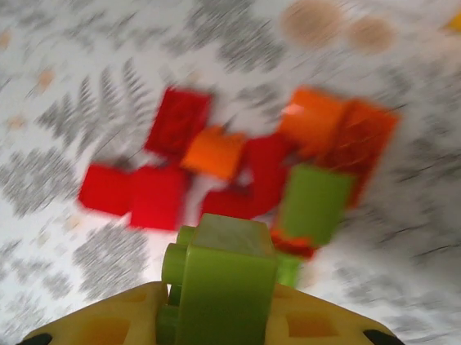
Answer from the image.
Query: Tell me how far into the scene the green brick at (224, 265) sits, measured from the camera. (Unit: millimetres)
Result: I'd estimate 67 mm.
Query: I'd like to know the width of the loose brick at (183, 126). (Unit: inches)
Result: Roughly 1.3 in.
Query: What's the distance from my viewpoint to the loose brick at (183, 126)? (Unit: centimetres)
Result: The camera is 21.4 cm from the loose brick at (183, 126).
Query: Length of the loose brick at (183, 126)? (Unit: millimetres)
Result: Roughly 47 mm.
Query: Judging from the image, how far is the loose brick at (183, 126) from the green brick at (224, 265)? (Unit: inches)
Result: About 6.2 in apart.
